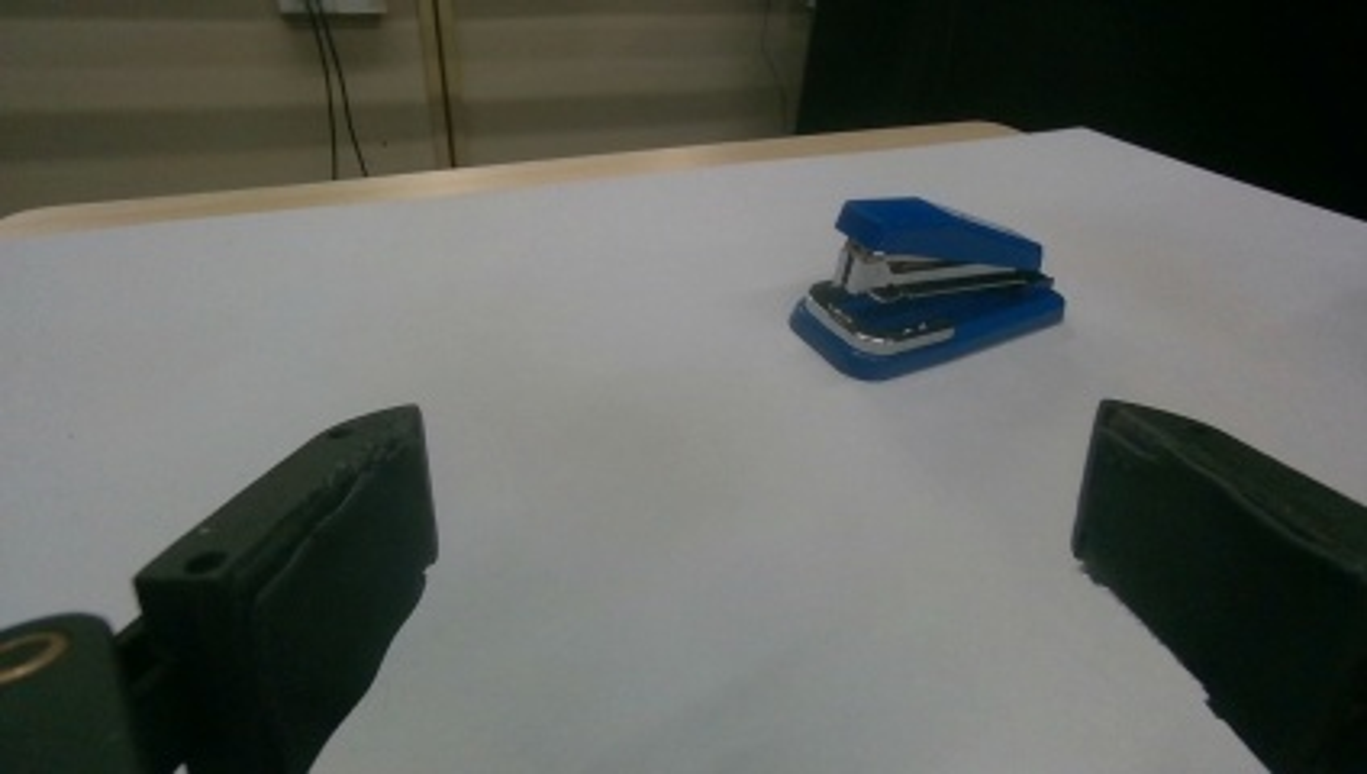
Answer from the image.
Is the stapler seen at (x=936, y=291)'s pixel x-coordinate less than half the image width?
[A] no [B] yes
A
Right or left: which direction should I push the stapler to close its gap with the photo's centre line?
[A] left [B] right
A
